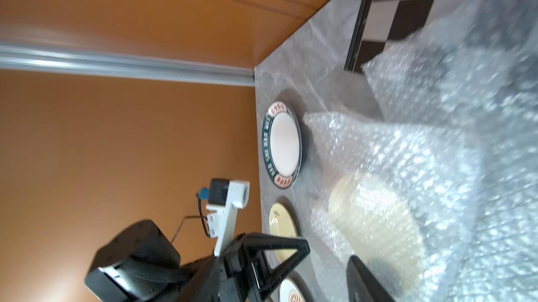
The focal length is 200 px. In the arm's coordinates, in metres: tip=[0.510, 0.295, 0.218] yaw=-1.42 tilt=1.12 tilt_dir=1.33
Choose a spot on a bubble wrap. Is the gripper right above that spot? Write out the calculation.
Bubble wrap: at (424, 160)
Where the gripper would land: (477, 200)
Offset right in the picture ≈ -0.045 m
Offset up in the picture ≈ 0.029 m
Picture right, in the arm's axes = (cos(yaw), sin(yaw)) = (cos(-1.42), sin(-1.42)) = (0.150, -0.989)
Picture up, in the arm's axes = (-sin(yaw), cos(yaw)) = (0.989, 0.150)
Move = offset right · picture right + offset up · picture up = -0.045 · (0.150, -0.989) + 0.029 · (0.989, 0.150) = (0.022, 0.049) m
Goal = tip + move = (0.510, 0.295) + (0.022, 0.049) = (0.532, 0.344) m
Distance to move = √(0.022² + 0.049²) = 0.054 m
Lined up (within 0.02 m)? 0.054 ≥ 0.02, so no
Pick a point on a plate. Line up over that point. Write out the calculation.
Plate: at (280, 130)
Where the gripper would land: (477, 200)
Offset right in the picture ≈ -0.389 m
Offset up in the picture ≈ 0.056 m
Picture right, in the arm's axes = (cos(yaw), sin(yaw)) = (cos(-1.42), sin(-1.42)) = (0.150, -0.989)
Picture up, in the arm's axes = (-sin(yaw), cos(yaw)) = (0.989, 0.150)
Move = offset right · picture right + offset up · picture up = -0.389 · (0.150, -0.989) + 0.056 · (0.989, 0.150) = (-0.003, 0.393) m
Goal = tip + move = (0.510, 0.295) + (-0.003, 0.393) = (0.507, 0.688) m
Distance to move = √((-0.003)² + 0.393²) = 0.393 m
Lined up before the move (within 0.02 m)? 0.393 ≥ 0.02, so no
